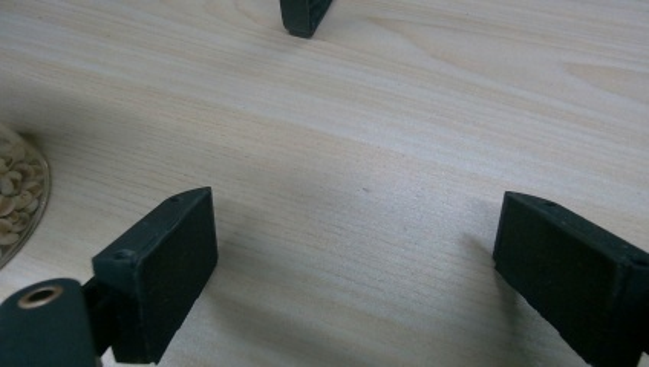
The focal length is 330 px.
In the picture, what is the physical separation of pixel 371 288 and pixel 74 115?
12.8 cm

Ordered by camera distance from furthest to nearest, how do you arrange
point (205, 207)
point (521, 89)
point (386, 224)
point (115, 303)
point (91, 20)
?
point (91, 20) → point (521, 89) → point (386, 224) → point (205, 207) → point (115, 303)

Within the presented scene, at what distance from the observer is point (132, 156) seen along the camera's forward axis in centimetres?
11.9

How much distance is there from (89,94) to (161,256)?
10.8 centimetres

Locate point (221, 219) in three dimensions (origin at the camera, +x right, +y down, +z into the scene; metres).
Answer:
(-0.033, 0.012, 0.108)

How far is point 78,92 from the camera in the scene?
13.4 centimetres

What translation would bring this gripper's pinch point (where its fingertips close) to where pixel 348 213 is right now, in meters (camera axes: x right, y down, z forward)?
(-0.001, 0.003, -0.004)

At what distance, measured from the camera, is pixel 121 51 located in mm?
146

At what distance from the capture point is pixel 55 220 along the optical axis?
107 millimetres

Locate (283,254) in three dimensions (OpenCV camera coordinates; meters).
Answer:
(-0.012, 0.022, 0.102)

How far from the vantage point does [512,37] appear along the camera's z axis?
0.150 metres

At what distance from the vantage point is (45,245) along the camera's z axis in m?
0.103

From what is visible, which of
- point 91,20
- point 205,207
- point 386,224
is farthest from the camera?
point 91,20

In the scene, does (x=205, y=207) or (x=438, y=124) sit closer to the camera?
(x=205, y=207)

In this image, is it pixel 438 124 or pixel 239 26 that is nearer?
pixel 438 124

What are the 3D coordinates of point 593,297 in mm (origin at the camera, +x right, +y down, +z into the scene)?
(49, 21, 60)

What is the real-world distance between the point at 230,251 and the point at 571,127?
0.432 feet

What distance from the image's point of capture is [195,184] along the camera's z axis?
11.4cm

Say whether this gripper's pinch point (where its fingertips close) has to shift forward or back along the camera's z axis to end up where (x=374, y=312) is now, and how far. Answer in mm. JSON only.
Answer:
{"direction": "back", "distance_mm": 19}

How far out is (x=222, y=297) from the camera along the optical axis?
0.096 metres

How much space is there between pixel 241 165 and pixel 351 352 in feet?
0.227

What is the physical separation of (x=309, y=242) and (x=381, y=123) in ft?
0.176

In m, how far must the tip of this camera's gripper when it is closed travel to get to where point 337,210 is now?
0.006

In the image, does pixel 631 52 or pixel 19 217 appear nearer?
pixel 19 217

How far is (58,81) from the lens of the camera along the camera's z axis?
137 millimetres

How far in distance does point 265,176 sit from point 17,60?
12.6cm

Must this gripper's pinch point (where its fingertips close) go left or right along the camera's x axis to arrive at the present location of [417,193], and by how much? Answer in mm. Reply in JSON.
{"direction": "right", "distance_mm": 22}
